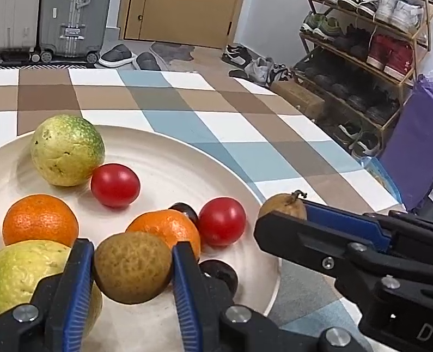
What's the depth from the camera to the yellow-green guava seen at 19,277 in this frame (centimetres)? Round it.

Looks like 11 centimetres.

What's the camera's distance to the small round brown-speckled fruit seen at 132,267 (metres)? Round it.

Its depth is about 0.10 metres.

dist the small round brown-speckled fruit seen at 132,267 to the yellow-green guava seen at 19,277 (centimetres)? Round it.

My estimate is 5 centimetres.

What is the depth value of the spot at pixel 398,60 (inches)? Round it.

Maybe 50 inches.

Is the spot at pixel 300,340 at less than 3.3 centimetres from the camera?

no

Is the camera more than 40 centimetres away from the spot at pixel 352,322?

no

